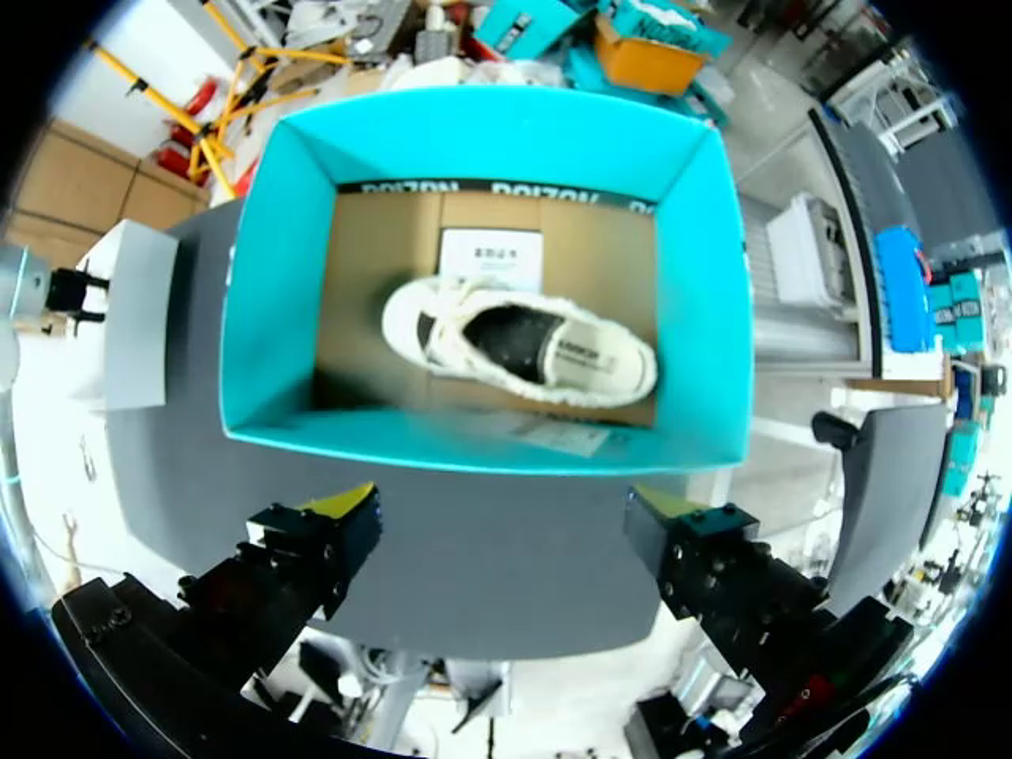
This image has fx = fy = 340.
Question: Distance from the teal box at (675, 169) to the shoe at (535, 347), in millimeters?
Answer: 231 mm

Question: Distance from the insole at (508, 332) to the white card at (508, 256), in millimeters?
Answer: 112 mm

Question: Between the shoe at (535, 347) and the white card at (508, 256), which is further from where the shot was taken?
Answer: the white card

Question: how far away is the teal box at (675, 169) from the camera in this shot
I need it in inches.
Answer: 10.0 in

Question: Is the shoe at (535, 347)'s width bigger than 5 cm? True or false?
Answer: true

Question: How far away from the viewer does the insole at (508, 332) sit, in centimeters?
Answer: 27.5 cm

